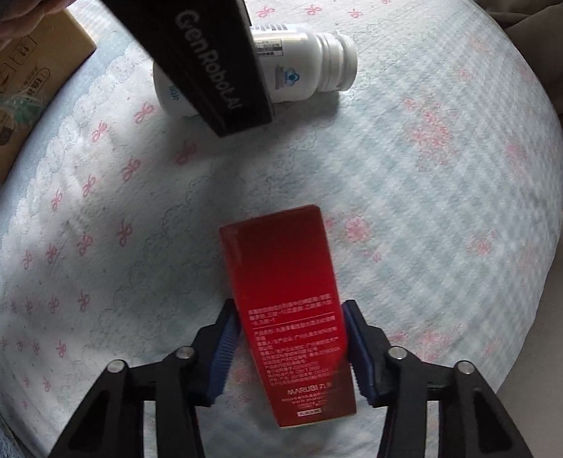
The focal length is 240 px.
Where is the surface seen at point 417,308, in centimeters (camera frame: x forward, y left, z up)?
(12.7, -8.4, -4.8)

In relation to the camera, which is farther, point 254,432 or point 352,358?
point 254,432

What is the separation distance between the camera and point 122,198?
0.121 meters

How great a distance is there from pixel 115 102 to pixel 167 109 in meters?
0.065

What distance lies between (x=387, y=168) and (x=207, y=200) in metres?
0.105

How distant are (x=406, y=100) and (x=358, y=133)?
0.172 feet

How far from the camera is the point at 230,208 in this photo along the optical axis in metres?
0.126

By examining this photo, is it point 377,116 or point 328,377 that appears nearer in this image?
point 328,377

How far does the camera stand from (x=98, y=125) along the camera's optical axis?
0.122m

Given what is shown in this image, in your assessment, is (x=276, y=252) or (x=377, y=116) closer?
(x=276, y=252)

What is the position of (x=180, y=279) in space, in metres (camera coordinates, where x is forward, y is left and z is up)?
(0.122, 0.055, -0.027)

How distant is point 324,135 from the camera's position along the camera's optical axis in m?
0.131

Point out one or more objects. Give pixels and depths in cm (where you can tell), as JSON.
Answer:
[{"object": "brown curtain", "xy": [545, 5]}, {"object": "brown cardboard box", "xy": [15, 92]}, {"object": "bed cover", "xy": [426, 171], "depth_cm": 13.3}, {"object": "red carton", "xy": [292, 310], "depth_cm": 8.8}]

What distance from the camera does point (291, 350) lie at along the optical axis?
88 mm

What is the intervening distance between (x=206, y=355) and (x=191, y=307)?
52mm

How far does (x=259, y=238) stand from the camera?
0.292ft

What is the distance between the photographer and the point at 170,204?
0.123m

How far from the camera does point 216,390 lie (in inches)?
2.65
